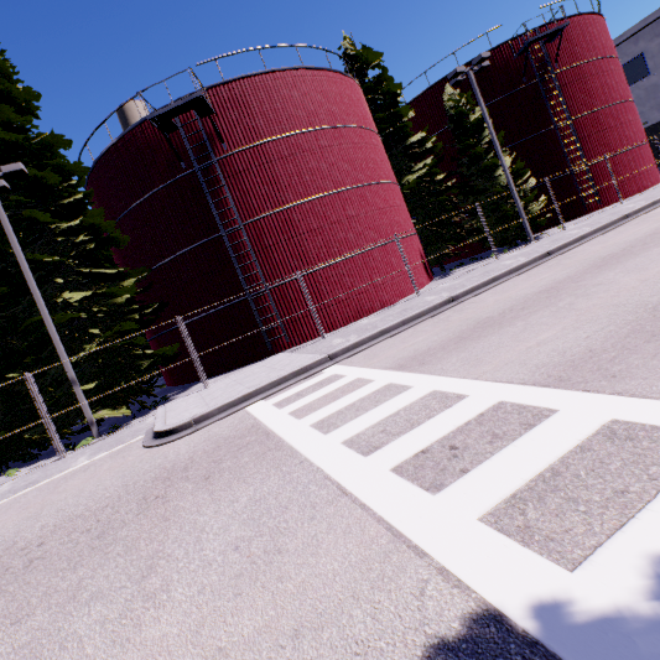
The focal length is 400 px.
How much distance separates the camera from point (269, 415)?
907 centimetres

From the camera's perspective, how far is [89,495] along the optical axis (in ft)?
27.0

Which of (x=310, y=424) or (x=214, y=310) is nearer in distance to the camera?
(x=310, y=424)

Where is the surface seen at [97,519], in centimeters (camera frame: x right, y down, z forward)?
(-404, 327, 676)

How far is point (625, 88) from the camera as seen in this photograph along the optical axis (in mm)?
27899

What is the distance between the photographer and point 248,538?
4502 mm

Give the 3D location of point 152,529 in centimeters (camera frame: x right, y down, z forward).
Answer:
(-252, 281, 559)

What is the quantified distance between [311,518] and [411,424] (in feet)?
6.80

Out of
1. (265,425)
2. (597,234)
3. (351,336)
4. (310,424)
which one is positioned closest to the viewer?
(310,424)

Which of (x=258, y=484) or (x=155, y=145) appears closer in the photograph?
(x=258, y=484)

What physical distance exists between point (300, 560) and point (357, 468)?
1.51 meters

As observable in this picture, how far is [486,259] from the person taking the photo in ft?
77.4

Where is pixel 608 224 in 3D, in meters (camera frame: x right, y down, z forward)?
(11.60, -4.46, 17.24)

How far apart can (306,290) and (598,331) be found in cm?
1155

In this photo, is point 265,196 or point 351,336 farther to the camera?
point 265,196

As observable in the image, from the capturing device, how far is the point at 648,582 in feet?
8.29

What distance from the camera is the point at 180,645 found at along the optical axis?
3.32 m

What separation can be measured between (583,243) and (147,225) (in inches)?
743

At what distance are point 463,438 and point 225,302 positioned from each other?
14.9 metres

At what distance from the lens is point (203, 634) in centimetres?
335

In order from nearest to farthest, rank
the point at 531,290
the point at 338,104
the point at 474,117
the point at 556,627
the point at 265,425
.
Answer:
the point at 556,627
the point at 265,425
the point at 531,290
the point at 338,104
the point at 474,117

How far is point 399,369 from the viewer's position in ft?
28.6

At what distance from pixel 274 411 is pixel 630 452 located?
269 inches
